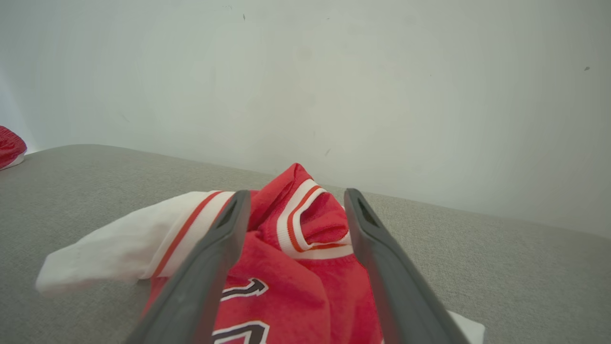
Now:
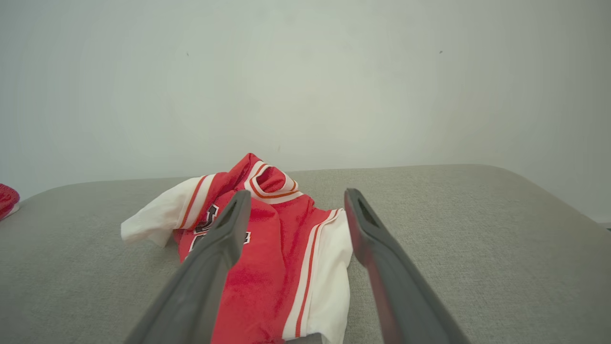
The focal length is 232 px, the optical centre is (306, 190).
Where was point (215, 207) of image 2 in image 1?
hidden
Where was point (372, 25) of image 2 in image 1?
[499, 12]
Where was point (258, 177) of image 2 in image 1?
[302, 213]
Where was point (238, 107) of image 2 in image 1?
[291, 91]
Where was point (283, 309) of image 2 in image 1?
out of view
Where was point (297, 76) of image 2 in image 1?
[375, 65]
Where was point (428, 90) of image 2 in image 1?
[555, 118]
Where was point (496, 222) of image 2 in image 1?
out of view
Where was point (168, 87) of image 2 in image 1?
[214, 53]
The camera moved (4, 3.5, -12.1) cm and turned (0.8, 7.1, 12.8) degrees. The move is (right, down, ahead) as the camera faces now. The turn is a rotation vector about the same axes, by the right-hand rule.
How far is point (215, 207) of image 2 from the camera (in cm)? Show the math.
Same point in image 1: hidden, so can't triangulate
Depth ≈ 25.3 cm
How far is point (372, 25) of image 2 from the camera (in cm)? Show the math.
Same point in image 1: (499, 12)
Lens distortion: too large to triangulate
Depth ≈ 47.6 cm
